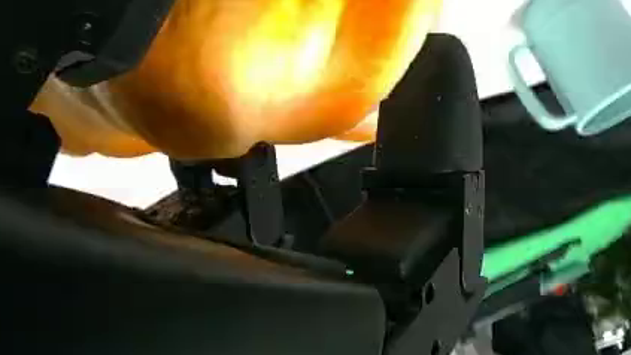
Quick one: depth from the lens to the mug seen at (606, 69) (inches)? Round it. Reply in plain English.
From the lens, the mug seen at (606, 69) is about 15 in away.
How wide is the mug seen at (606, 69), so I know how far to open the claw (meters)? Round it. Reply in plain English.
The breadth of the mug seen at (606, 69) is about 0.09 m.
